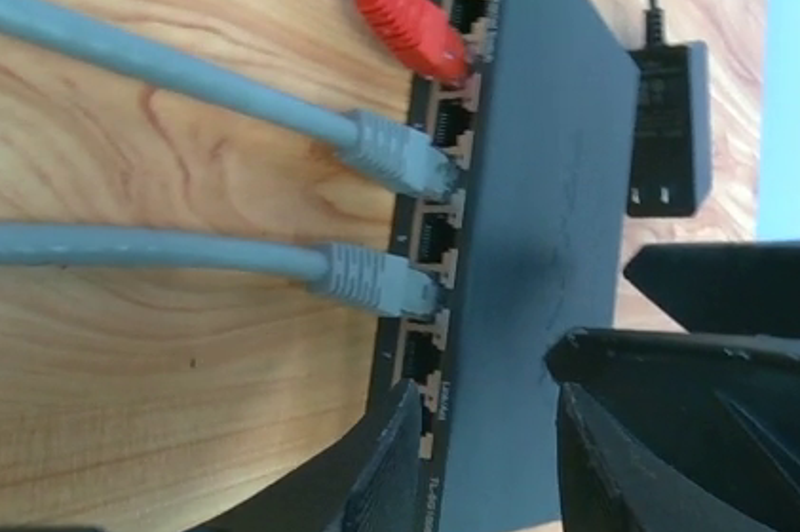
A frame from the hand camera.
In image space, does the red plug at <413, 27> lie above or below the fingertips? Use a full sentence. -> The red plug at <413, 27> appears above the fingertips in the shot.
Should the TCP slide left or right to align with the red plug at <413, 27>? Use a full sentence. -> To bring the tool in line with the red plug at <413, 27>, nudge it left.
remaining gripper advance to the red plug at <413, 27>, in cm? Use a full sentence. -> Looking down the gripper's axis, the fingertips are behind the red plug at <413, 27> by 7.1 cm.
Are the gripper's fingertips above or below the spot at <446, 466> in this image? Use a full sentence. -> The gripper's fingertips appear above the spot at <446, 466> in the image.
